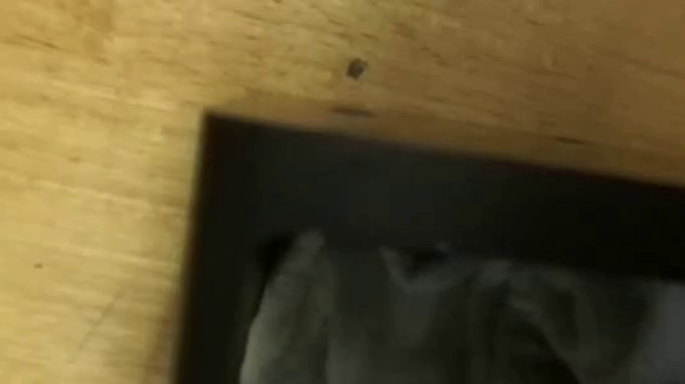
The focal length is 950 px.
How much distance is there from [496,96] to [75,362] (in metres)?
0.115

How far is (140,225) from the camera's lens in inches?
8.80

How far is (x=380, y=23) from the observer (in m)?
0.221

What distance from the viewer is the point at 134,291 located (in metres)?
0.225

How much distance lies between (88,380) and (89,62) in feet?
0.237

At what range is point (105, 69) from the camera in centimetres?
21.9

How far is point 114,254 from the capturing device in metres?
0.224

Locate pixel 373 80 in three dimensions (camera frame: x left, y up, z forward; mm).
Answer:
(-8, 26, 223)

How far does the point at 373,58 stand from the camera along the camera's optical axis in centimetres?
22.2

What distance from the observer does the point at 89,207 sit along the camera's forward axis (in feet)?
0.730

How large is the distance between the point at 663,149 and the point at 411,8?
71 mm

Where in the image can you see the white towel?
[420,354]

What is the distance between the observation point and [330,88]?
0.730 ft

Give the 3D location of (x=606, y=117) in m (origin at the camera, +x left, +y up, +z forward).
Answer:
(-0.064, 0.018, 0.227)

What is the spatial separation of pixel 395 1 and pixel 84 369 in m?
0.111

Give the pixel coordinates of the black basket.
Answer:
[550,206]
